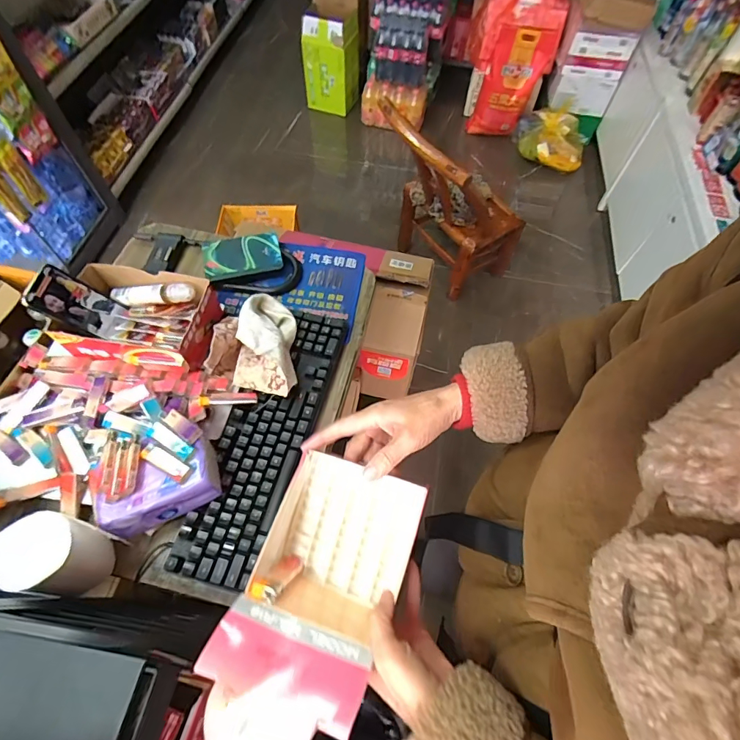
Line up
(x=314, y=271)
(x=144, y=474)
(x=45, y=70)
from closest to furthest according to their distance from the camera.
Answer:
(x=144, y=474)
(x=314, y=271)
(x=45, y=70)

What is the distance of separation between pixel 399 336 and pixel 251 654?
72.4cm

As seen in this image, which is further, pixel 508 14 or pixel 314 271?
pixel 508 14

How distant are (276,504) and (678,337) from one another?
1.690 feet

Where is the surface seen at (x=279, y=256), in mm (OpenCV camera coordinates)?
(-165, -210, 772)

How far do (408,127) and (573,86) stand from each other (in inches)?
43.61

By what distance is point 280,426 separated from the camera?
25.01 inches

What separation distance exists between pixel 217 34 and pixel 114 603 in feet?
8.145

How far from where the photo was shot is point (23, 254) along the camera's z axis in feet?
4.894

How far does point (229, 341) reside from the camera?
26.01 inches

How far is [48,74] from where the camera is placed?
1.355m

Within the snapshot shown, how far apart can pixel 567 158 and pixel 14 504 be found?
2.173 meters

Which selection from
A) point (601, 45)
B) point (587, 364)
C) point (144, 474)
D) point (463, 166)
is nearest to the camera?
point (587, 364)

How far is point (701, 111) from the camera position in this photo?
1226 millimetres

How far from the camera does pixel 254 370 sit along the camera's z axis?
0.655m

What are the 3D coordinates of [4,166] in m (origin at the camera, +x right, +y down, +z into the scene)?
(-1.034, -0.577, 1.207)

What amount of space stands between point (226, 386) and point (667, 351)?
0.581 meters

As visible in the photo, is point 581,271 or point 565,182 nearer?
point 581,271

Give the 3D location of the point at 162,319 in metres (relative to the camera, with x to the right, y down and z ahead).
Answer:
(-0.319, -0.079, 0.657)

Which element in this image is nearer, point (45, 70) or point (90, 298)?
point (90, 298)

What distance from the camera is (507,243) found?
1.478m

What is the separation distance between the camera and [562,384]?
395 millimetres

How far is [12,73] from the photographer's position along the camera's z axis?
3.771 ft
